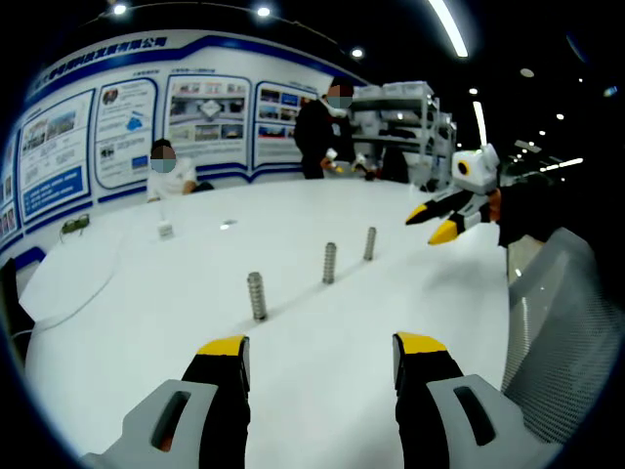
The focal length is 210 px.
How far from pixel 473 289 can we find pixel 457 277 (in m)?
0.042

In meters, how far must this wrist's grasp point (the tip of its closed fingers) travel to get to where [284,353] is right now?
0.079

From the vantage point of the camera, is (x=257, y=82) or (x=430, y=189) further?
(x=257, y=82)

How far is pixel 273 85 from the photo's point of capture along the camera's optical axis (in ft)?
6.337

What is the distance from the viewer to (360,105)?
2.589m

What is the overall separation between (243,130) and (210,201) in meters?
1.671

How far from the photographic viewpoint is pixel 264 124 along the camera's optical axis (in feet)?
6.821

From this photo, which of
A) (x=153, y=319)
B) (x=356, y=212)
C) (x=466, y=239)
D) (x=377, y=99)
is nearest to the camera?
(x=153, y=319)

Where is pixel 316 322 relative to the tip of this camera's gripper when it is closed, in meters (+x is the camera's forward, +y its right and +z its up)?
(0.095, -0.003, -0.031)

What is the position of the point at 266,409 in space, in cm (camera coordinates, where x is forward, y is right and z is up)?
(11.4, -3.8, -12.9)

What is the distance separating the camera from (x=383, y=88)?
82.46 inches

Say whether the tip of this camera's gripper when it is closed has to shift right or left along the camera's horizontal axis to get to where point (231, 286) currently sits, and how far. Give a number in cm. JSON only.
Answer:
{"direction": "left", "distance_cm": 11.8}

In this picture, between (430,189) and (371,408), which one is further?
(430,189)

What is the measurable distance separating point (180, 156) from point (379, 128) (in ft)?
7.985

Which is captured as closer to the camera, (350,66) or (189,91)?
(189,91)

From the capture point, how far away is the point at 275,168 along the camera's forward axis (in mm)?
2402

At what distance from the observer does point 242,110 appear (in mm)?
1837

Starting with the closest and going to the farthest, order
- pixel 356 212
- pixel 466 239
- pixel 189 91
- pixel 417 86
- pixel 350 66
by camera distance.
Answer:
pixel 466 239, pixel 356 212, pixel 189 91, pixel 417 86, pixel 350 66

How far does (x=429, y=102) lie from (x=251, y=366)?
112.38 inches

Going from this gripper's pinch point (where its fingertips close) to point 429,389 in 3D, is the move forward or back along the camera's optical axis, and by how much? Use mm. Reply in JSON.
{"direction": "back", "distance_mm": 67}

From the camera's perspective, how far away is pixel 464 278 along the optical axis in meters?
0.290

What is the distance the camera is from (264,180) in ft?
7.761

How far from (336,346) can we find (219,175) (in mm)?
2217

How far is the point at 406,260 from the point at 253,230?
0.328 metres

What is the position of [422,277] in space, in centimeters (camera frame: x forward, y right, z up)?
(29.6, 16.8, -6.1)

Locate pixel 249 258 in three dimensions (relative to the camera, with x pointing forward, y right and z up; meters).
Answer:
(0.331, -0.112, -0.031)

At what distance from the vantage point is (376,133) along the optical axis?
2.426 metres
